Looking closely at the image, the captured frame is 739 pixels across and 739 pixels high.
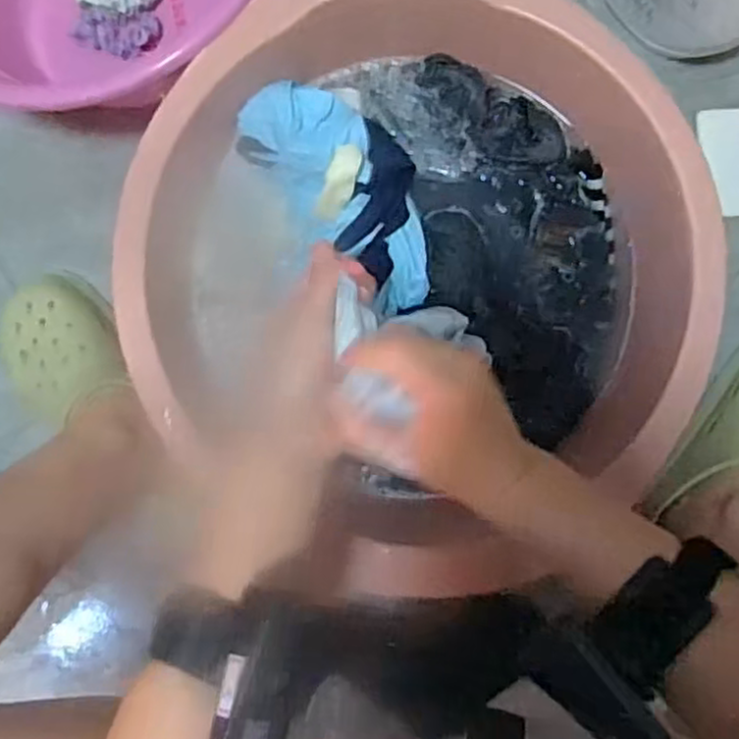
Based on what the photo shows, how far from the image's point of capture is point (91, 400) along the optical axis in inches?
22.76

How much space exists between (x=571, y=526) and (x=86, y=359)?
0.437m

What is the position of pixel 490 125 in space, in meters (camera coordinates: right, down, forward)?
(0.104, -0.213, 0.594)

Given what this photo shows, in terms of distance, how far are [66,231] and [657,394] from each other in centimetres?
54.8

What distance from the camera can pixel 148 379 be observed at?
1.740ft

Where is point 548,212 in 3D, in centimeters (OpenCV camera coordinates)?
(15.3, -13.8, 59.9)

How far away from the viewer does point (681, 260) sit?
0.519 metres

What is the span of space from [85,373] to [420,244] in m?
0.307

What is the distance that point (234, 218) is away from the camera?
0.590m

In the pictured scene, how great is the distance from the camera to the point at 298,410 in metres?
0.392

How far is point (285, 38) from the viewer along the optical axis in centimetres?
52.8

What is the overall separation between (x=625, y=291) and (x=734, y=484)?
178 mm

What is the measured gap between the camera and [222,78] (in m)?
0.520

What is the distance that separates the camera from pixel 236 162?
0.575 m

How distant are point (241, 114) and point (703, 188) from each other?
35.7 cm

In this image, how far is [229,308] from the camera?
23.95 inches

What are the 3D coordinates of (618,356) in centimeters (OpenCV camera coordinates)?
(20.8, -1.6, 59.7)
